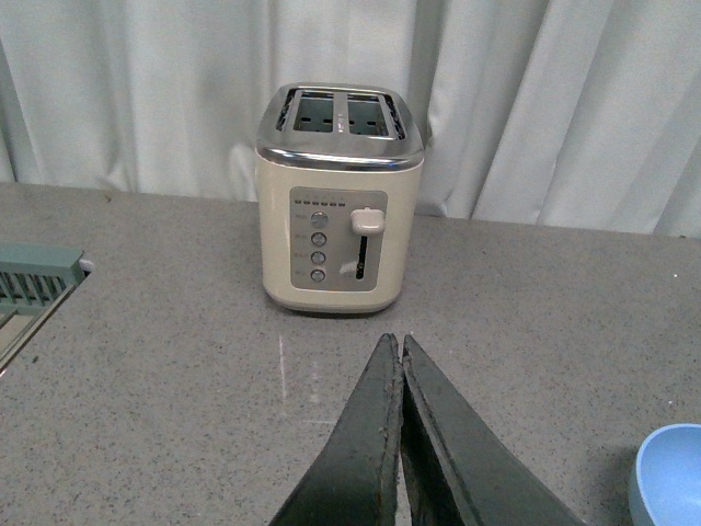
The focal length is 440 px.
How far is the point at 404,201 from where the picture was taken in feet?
1.28

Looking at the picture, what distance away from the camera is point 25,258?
1.706 ft

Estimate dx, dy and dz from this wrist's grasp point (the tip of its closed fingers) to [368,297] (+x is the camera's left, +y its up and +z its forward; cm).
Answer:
(-0.8, -1.0, 34.1)

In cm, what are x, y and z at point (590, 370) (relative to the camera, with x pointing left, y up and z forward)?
(-24.0, -10.1, 43.2)

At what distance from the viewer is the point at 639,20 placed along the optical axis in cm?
51.2

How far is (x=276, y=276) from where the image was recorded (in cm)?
43.1

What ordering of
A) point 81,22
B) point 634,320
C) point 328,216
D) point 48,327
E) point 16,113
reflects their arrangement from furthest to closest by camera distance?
point 16,113
point 81,22
point 634,320
point 48,327
point 328,216

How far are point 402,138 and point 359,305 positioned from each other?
17.0 centimetres

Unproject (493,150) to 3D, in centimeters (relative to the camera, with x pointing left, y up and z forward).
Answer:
(-20.5, 16.9, 62.2)

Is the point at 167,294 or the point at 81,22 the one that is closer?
the point at 167,294

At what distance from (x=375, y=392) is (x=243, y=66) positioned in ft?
1.96

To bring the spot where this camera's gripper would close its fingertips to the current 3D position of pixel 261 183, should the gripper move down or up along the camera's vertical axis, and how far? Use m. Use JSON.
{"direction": "up", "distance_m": 0.095}

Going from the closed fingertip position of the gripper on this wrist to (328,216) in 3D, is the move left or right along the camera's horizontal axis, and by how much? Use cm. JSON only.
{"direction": "left", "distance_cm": 3.0}

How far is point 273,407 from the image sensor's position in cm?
37.1

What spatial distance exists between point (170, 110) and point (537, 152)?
512 millimetres

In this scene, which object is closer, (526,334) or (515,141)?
(526,334)

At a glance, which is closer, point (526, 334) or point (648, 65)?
point (526, 334)

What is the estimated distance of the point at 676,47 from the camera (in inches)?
20.60

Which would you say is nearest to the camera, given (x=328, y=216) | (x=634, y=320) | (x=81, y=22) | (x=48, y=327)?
(x=328, y=216)

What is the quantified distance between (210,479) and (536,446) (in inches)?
10.12

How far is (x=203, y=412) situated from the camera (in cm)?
36.2

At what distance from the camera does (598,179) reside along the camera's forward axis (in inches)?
24.66

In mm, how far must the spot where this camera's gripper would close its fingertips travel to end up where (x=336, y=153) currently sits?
285

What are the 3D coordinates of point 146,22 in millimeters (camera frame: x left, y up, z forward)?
(254, 307, 539)

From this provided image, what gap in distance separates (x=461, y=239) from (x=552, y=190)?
6.34 inches

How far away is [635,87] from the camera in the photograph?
21.63 inches

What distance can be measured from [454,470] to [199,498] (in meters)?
0.30
